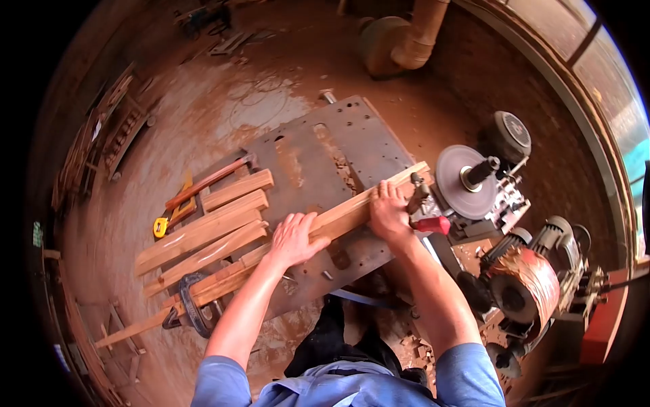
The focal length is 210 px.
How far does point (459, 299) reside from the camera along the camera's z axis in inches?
10.90

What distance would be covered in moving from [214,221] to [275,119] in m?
1.267

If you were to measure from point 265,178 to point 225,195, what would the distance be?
0.132m

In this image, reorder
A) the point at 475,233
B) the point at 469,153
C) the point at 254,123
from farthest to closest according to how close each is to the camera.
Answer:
the point at 254,123 > the point at 475,233 > the point at 469,153

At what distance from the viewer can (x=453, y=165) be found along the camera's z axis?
555 millimetres

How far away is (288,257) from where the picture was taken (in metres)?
0.423

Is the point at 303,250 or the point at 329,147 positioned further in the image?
the point at 329,147

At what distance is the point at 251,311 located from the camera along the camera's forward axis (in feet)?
1.058

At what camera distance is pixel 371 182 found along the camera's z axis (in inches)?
22.03

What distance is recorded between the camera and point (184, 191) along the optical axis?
52.1 cm

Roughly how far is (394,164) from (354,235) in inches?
9.21

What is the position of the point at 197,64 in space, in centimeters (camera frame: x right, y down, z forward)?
(-171.5, -170.5, 157.7)

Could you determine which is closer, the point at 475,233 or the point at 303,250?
the point at 303,250

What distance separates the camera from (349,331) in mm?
1114

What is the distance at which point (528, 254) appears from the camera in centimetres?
33.2

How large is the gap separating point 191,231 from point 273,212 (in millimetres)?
265

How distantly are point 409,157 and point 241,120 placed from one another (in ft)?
4.947

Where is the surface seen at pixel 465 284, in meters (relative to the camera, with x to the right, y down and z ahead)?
(0.417, 0.257, 0.578)

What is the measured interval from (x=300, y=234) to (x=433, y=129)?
5.377 ft

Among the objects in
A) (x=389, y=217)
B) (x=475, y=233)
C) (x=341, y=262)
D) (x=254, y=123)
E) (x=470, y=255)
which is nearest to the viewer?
(x=389, y=217)

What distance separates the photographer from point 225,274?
45.2 cm

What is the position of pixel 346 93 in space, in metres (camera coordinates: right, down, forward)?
(0.044, -0.997, 1.618)

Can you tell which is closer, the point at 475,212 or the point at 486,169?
the point at 486,169
